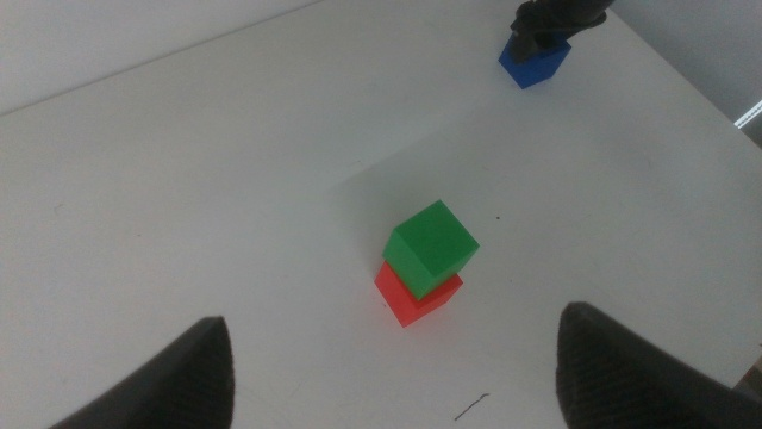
Q: does the green cube fall within 70cm of gripper tips
A: Yes
